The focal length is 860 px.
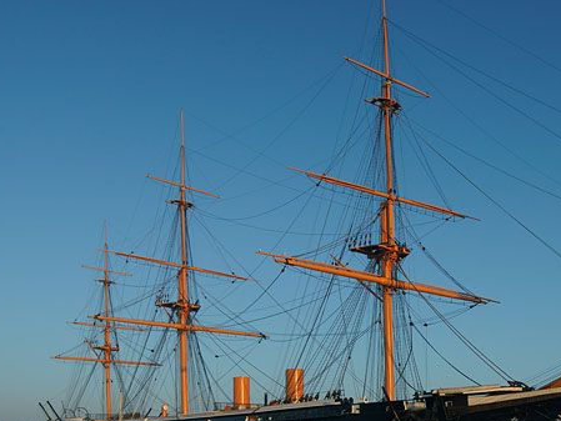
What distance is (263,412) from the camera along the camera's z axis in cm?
6482

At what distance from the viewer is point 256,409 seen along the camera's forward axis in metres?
67.2

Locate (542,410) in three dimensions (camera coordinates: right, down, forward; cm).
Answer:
(1638, 1252, 5155)

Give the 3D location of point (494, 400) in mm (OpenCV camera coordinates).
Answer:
(13194, 11773, 51335)

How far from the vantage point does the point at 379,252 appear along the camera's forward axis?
63.5m

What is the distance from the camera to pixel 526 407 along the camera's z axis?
169 feet

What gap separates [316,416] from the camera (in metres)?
58.5

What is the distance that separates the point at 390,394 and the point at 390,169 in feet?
55.2

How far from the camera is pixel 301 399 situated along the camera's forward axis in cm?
6874

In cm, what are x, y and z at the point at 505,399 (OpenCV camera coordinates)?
(1381, 1162, 5097)

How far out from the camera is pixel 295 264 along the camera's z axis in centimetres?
6052

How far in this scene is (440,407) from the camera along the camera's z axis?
52063 millimetres

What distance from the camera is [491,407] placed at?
5150 centimetres
